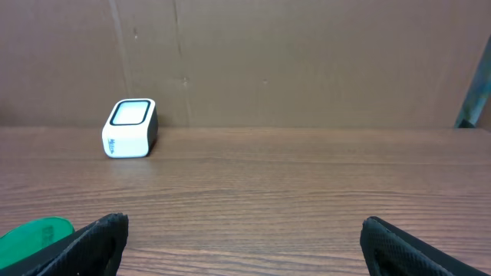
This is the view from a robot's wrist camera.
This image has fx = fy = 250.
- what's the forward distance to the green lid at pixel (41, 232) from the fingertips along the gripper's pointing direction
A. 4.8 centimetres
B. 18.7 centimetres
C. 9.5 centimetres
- C
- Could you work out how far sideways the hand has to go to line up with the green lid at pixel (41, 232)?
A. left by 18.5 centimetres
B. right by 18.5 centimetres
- A
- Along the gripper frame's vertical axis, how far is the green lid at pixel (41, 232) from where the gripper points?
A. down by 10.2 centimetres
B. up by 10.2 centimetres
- A
